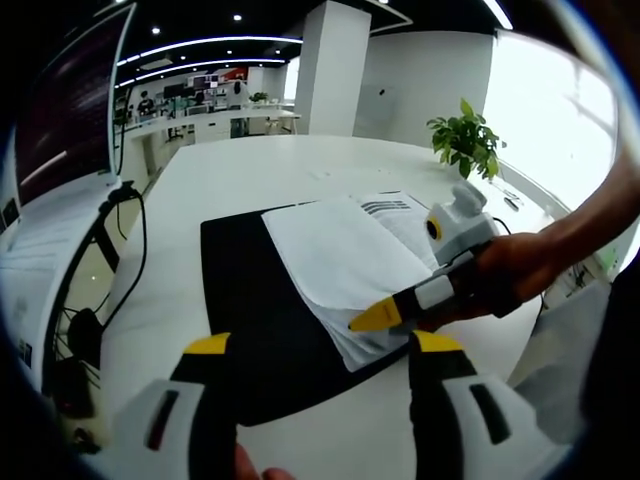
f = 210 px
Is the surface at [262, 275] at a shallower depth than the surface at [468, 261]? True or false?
false
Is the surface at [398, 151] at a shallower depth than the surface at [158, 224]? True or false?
false
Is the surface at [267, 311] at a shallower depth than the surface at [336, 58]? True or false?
true
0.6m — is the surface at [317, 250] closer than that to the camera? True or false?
true
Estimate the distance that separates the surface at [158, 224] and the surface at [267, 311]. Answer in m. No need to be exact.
0.29m
